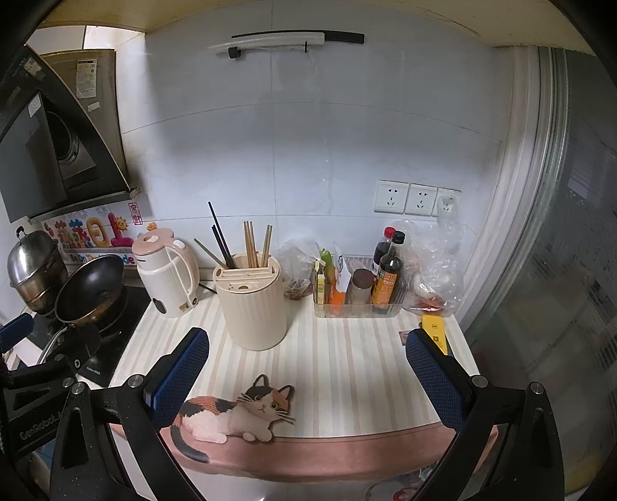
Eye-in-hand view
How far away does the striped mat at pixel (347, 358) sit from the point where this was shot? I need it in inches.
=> The depth is 21.2 inches.
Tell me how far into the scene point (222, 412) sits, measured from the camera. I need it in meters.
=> It's about 0.413 meters away.
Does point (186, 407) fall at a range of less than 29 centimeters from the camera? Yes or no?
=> no
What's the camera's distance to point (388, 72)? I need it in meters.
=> Roughly 0.388 meters.
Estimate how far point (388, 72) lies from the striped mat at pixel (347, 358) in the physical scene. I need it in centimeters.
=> Approximately 68.9 centimeters.
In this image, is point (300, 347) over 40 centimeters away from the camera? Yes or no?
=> yes
